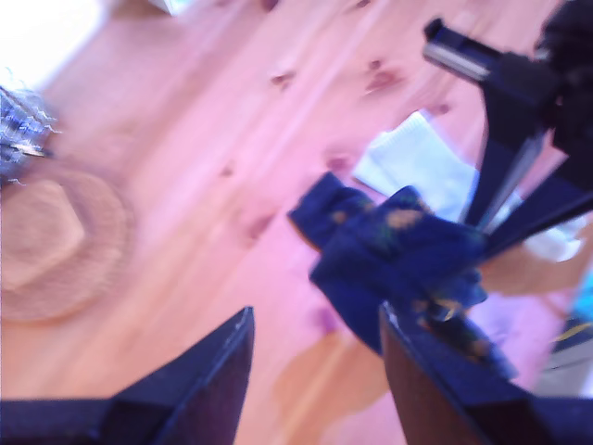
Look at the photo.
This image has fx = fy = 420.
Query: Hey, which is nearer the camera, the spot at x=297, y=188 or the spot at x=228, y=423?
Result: spot at x=228, y=423
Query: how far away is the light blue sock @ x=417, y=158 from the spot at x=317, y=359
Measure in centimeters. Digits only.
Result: 25
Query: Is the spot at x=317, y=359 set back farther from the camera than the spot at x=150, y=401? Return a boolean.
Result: True
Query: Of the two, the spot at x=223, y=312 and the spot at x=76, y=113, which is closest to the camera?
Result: spot at x=223, y=312
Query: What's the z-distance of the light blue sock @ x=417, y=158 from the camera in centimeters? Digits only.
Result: 48
